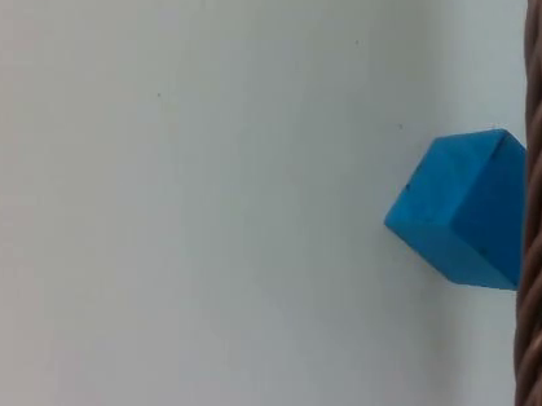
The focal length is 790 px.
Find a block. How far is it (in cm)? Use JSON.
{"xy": [462, 210], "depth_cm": 32.2}
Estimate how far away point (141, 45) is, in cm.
30.1
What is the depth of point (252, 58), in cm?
32.5
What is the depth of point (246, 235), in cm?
32.4
